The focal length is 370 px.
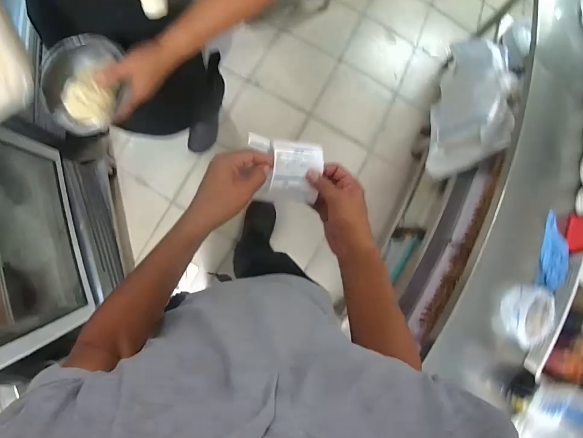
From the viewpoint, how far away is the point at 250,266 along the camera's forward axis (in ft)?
3.899

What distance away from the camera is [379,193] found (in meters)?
1.577

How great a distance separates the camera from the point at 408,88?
5.167 feet

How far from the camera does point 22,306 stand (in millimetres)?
827

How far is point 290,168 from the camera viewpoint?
0.522m

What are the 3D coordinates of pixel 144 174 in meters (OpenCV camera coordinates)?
(-0.592, -0.174, 1.411)

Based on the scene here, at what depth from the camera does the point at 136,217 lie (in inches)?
56.08

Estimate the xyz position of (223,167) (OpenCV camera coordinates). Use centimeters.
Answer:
(-8.5, -6.4, 45.4)

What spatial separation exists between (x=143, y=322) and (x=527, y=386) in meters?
0.810

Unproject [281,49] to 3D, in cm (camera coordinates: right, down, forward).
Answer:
(-2.5, -72.9, 149.4)

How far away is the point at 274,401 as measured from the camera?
0.244 meters

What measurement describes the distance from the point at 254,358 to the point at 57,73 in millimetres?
477

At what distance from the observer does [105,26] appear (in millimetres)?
429

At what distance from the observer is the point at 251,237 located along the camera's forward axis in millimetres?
1283
